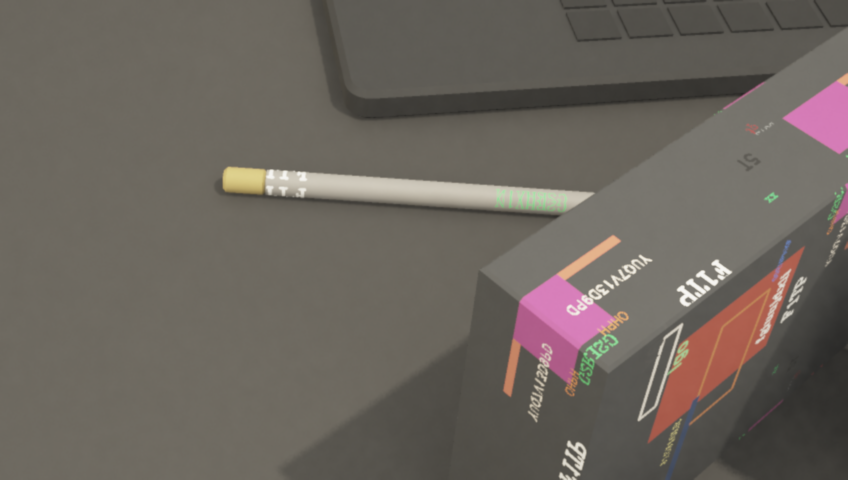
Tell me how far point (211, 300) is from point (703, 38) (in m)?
0.20

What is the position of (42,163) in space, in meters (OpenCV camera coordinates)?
(-0.120, -0.024, 0.416)

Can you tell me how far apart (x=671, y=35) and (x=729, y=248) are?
20.3cm

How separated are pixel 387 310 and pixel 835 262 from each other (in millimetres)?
127

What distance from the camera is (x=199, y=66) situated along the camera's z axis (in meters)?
0.46

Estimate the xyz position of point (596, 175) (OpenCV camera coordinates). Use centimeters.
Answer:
(5.6, -2.1, 43.1)

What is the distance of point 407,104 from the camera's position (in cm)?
43.9

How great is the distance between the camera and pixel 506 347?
0.28m

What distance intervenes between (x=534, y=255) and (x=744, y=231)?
4.7 cm

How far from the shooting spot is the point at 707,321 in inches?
10.98

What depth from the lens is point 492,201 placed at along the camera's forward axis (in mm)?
410

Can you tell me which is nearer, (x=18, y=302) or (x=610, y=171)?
(x=18, y=302)

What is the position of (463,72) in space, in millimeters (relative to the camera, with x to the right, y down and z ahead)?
(13, -56, 444)

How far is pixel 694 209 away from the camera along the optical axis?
0.29 metres

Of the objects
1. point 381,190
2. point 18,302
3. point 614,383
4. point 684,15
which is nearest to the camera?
point 614,383

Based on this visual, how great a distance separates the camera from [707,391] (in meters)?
0.31

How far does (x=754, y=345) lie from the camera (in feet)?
1.03

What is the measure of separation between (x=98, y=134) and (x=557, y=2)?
0.554 ft

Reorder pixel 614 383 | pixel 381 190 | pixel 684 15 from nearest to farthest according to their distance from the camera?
pixel 614 383 → pixel 381 190 → pixel 684 15

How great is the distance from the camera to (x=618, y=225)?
281 mm

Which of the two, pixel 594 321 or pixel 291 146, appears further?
pixel 291 146

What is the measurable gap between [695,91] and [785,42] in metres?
0.04

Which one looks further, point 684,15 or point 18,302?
point 684,15
